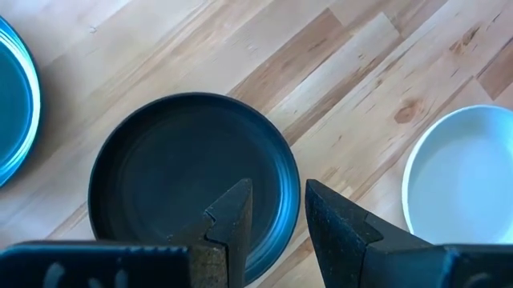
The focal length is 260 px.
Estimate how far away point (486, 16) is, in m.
0.323
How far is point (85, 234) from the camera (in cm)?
25.7
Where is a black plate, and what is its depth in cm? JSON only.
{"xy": [196, 142], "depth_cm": 26.5}
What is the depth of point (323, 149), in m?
0.292
